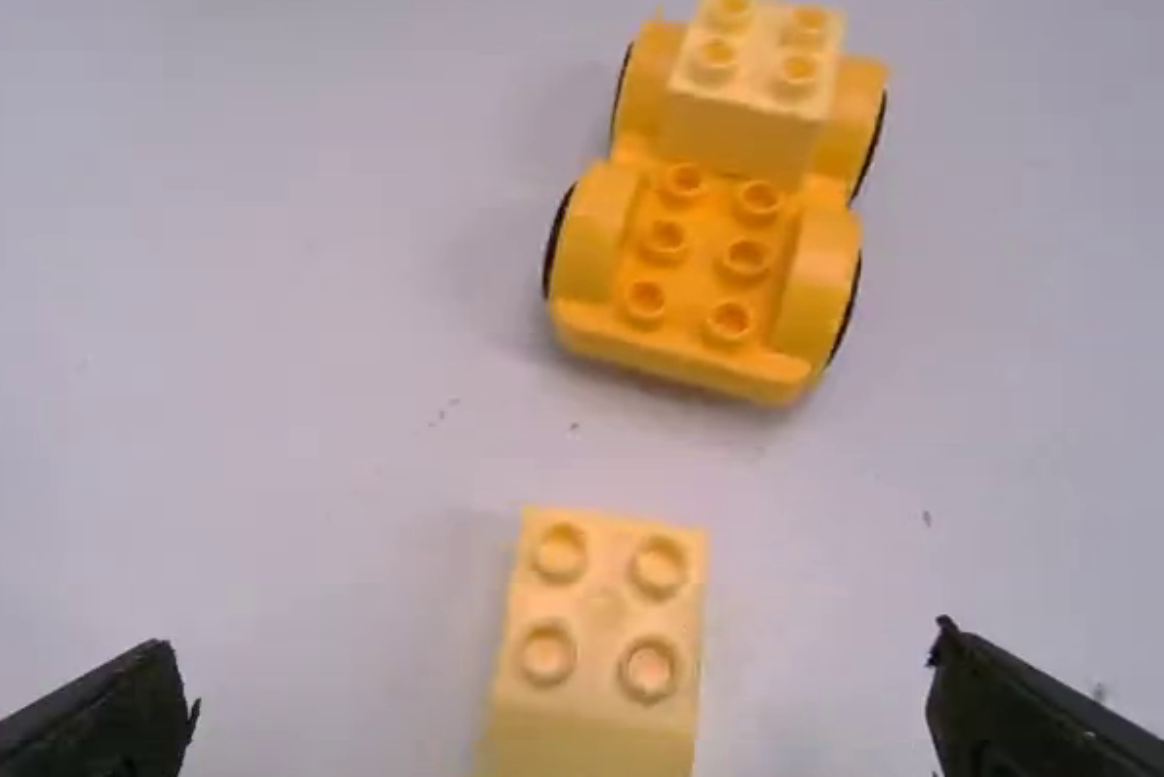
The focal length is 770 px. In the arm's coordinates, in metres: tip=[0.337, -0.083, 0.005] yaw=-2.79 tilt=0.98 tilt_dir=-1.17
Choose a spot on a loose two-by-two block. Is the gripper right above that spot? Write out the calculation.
Loose two-by-two block: pixel (597, 678)
Spot straight below the gripper: (570, 709)
Error right in the picture ≈ 0.004 m
Error up in the picture ≈ 0.005 m
Picture right, in the arm's axes = (cos(yaw), sin(yaw)) = (cos(-2.79), sin(-2.79)) = (-0.939, -0.344)
Picture up, in the arm's axes = (-sin(yaw), cos(yaw)) = (0.344, -0.939)
Move = error right · picture right + error up · picture up = 0.004 · (-0.939, -0.344) + 0.005 · (0.344, -0.939) = (-0.002, -0.006) m
Goal = tip + move = (0.337, -0.083) + (-0.002, -0.006) = (0.335, -0.089) m
Distance to move = √((-0.002)² + (-0.006)²) = 0.006 m
Lined up (within 0.02 m)? 0.006 < 0.02, so yes
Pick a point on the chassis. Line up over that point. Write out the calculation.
Chassis: pixel (705, 259)
Spot straight below the gripper: (570, 709)
Error right in the picture ≈ 0.029 m
Error up in the picture ≈ 0.084 m
Picture right, in the arm's axes = (cos(yaw), sin(yaw)) = (cos(-2.79), sin(-2.79)) = (-0.939, -0.344)
Picture up, in the arm's axes = (-sin(yaw), cos(yaw)) = (0.344, -0.939)
Move = error right · picture right + error up · picture up = 0.029 · (-0.939, -0.344) + 0.084 · (0.344, -0.939) = (0.002, -0.089) m
Goal = tip + move = (0.337, -0.083) + (0.002, -0.089) = (0.339, -0.172) m
Distance to move = √(0.002² + (-0.089)²) = 0.089 m
Lined up to begin with (within 0.02 m)? 0.089 ≥ 0.02, so no
